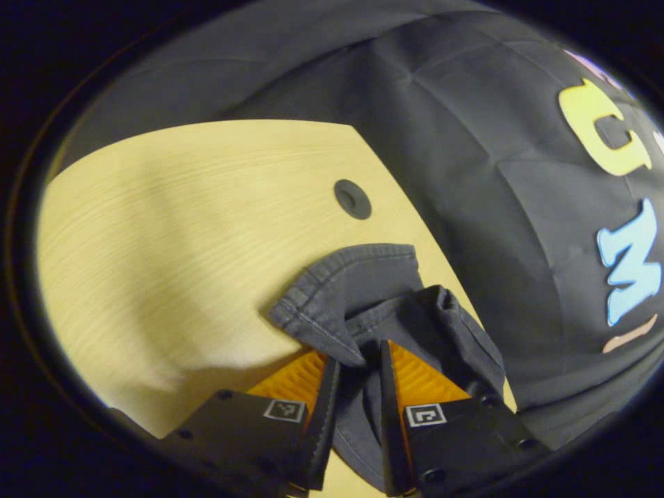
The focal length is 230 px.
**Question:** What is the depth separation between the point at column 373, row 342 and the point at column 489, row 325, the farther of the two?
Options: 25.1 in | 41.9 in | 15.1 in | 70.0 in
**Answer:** 15.1 in

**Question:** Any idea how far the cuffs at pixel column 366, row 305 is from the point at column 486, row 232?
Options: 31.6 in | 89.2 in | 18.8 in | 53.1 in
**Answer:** 18.8 in

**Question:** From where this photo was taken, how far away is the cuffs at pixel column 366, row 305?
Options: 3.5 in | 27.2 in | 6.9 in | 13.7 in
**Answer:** 6.9 in

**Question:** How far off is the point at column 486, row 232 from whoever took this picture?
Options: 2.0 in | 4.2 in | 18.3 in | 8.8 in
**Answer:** 18.3 in

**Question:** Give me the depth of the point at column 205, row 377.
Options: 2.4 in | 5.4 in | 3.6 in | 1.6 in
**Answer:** 3.6 in

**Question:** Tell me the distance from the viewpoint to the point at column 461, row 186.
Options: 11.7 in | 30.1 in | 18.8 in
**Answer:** 18.8 in

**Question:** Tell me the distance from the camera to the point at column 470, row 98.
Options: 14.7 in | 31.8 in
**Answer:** 14.7 in

